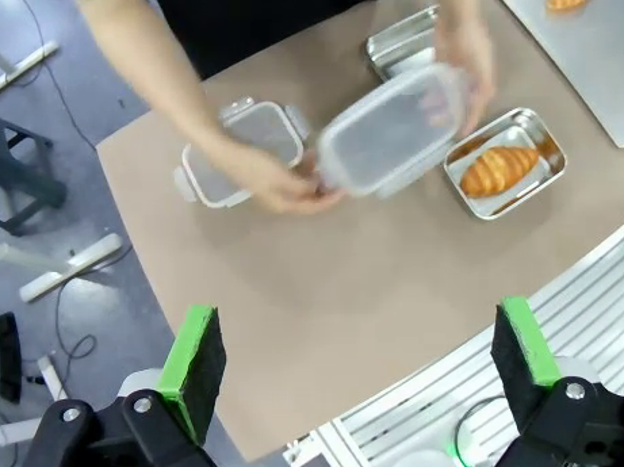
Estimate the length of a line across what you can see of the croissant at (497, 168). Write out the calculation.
Real size ~ 6.6 cm
Opposite edges: (485, 152), (510, 186)
Apparent size = sqrt((510 - 485)**2 + (186 - 152)**2) = 42 px
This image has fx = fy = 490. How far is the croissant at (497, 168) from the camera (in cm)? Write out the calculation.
Depth = focal length * real size / apparent size = 490 * 6.6 / 42 = 77.0 cm
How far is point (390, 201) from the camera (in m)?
0.772
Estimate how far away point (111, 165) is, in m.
0.791
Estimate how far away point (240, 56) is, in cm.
86.5
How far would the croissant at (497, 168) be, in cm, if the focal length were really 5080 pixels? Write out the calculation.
Depth = focal length * real size / apparent size = 5080 * 6.6 / 42 = 798.3 cm
